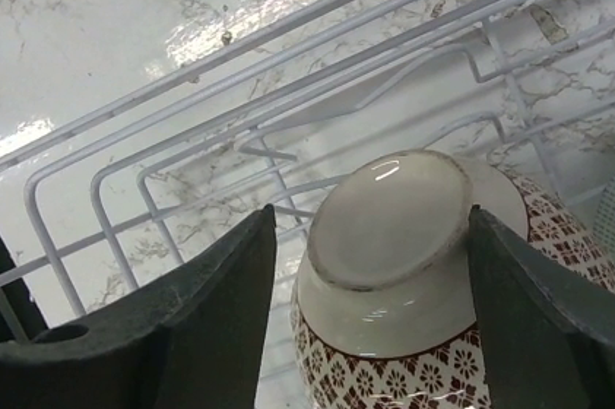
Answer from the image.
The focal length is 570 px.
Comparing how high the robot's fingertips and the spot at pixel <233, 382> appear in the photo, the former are higher.
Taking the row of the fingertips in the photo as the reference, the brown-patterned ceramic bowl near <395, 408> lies below it.
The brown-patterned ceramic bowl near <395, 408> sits 49 mm from the gripper's fingertips.
